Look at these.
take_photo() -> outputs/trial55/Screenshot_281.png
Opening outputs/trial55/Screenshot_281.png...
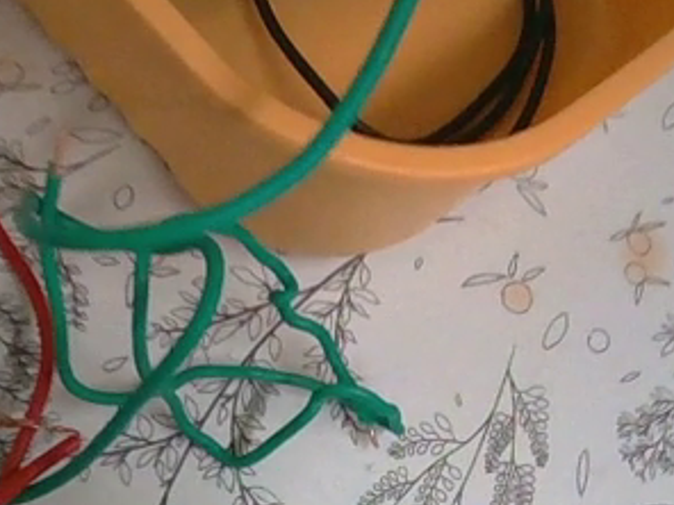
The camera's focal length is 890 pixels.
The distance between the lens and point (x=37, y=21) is 21.3 centimeters.
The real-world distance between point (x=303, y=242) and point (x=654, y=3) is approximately 11.5 centimeters.
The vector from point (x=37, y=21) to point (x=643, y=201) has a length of 16.1 centimeters.
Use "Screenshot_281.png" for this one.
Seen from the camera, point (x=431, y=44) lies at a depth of 24.0 centimeters.
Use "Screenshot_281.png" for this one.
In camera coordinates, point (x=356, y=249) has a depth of 19.8 centimeters.
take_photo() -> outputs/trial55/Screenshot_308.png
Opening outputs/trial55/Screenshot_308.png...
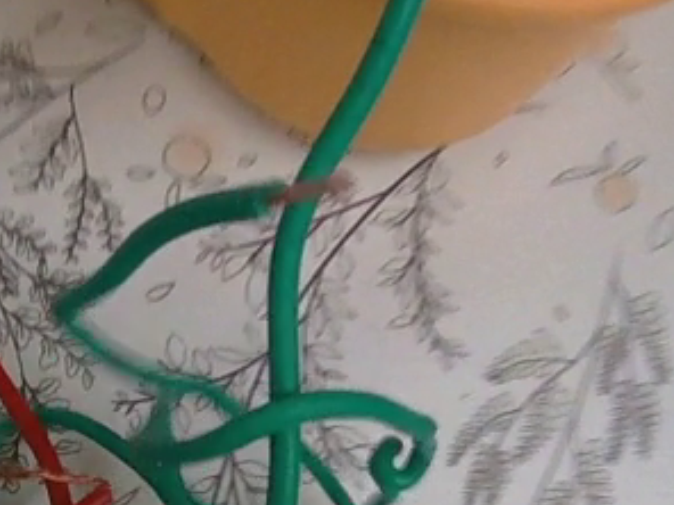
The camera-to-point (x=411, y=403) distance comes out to 16.2 centimeters.
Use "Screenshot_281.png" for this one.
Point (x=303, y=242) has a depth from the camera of 19.0 centimeters.
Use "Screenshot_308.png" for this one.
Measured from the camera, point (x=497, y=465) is 16.1 centimeters away.
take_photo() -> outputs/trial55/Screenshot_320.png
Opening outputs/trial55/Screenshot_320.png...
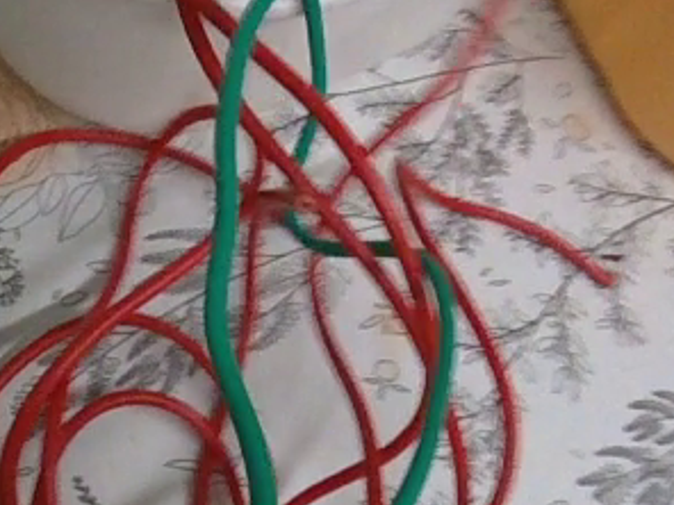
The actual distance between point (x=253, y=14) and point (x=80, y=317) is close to 8.2 centimeters.
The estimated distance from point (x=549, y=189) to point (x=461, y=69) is 4.4 centimeters.
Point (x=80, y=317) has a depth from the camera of 18.7 centimeters.
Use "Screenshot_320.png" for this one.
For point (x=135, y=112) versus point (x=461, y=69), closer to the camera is point (x=135, y=112).
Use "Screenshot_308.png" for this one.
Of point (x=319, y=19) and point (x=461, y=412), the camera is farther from point (x=461, y=412).
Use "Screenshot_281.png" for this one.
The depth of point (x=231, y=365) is 19.1 centimeters.
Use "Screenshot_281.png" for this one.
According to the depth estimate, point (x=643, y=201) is 24.2 centimeters from the camera.
